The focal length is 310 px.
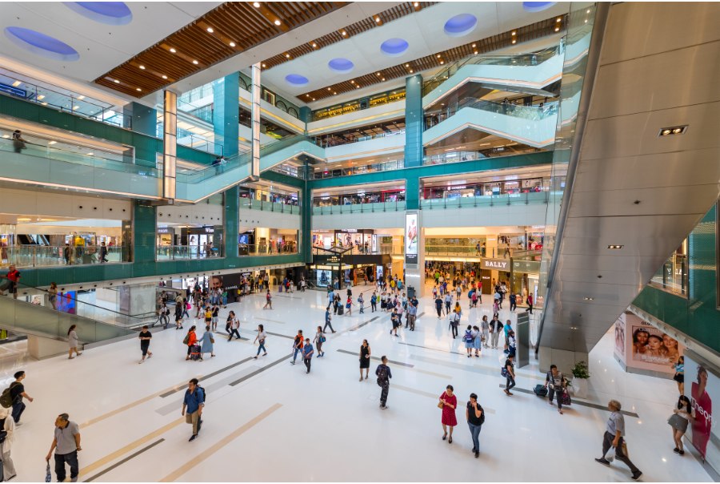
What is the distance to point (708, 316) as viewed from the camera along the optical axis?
6000 millimetres

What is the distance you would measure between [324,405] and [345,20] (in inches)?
409

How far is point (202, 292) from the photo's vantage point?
1875cm

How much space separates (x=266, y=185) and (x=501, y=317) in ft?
63.7

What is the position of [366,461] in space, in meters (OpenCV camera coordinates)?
(0.11, 3.65, 5.10)

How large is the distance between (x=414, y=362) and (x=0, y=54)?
17.9m

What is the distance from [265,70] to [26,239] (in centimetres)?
1745

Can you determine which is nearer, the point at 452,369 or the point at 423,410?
the point at 423,410

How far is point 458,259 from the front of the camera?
87.6ft

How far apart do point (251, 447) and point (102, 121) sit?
16686 millimetres

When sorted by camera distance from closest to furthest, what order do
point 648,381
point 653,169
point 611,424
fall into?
point 653,169, point 611,424, point 648,381

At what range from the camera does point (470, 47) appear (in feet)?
67.6

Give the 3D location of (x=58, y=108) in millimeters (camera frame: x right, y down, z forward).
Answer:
(-13042, -5752, 13266)

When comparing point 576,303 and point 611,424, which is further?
point 576,303

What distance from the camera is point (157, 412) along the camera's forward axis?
6730 millimetres

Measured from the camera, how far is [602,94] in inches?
100

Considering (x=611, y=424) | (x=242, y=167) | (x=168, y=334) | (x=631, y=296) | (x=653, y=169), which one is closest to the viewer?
(x=653, y=169)

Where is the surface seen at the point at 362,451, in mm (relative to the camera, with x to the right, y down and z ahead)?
(49, 3661, 5375)

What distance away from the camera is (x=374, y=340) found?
38.6ft

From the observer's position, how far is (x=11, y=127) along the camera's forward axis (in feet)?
40.5

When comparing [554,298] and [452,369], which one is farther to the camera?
[452,369]

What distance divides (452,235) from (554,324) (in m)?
22.4

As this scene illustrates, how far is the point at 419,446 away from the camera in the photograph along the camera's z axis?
554 cm
